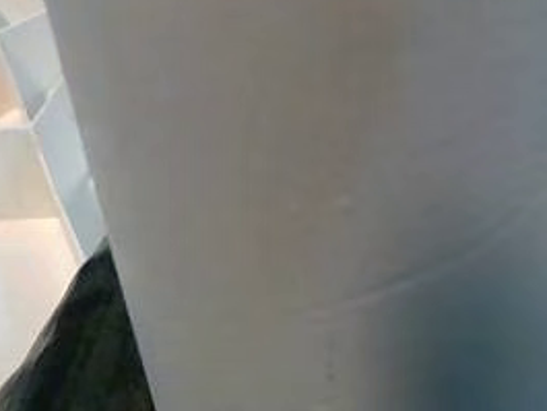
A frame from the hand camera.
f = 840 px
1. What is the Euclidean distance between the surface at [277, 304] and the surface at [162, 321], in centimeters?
0.9 cm
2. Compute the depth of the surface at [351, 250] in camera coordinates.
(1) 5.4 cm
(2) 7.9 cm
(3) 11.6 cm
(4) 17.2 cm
(1)
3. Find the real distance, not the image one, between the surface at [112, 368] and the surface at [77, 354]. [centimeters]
0.3 cm
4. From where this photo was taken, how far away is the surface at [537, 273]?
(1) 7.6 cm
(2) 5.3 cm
(2)
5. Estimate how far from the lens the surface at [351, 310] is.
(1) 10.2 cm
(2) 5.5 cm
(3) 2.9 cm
(2)
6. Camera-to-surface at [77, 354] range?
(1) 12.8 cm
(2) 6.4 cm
(2)
